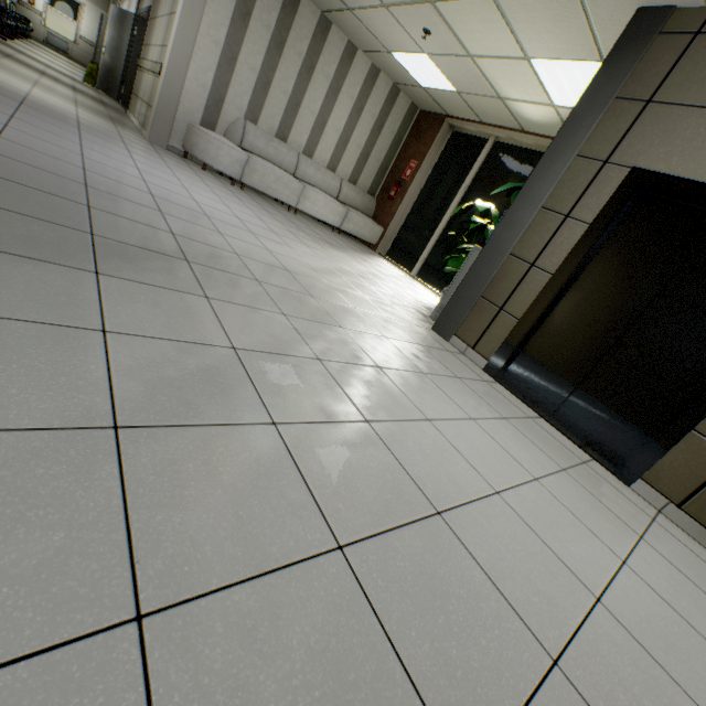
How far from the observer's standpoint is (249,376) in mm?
1502

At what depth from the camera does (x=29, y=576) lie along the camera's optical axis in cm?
63

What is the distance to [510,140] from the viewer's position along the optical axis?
6824 mm

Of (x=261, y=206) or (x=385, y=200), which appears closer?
(x=261, y=206)

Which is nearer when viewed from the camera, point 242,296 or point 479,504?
point 479,504

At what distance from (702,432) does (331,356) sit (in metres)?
2.66

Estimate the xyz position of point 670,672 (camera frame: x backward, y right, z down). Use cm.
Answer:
(-121, 109, 110)

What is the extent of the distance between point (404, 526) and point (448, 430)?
91 cm

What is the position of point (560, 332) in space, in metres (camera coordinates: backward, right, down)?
(-3.30, 1.94, -0.19)

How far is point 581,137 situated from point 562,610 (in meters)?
3.76

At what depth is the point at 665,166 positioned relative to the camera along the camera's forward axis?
110 inches

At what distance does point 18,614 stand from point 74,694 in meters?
0.16

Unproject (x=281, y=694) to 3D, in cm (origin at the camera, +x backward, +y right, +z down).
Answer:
(-66, -13, 64)

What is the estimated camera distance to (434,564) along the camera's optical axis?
1.11m

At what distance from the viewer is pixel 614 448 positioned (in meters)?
2.91

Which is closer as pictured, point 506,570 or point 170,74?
point 506,570

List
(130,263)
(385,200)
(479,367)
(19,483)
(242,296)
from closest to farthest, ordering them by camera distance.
(19,483) < (130,263) < (242,296) < (479,367) < (385,200)

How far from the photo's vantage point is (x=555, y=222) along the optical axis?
3338 mm

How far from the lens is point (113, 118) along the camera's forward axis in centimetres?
640

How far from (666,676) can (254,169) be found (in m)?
7.44

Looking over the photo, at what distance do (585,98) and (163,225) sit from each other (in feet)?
12.7

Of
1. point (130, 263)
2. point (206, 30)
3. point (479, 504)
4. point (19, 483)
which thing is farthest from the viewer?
point (206, 30)

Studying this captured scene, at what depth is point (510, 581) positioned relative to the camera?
3.97 feet
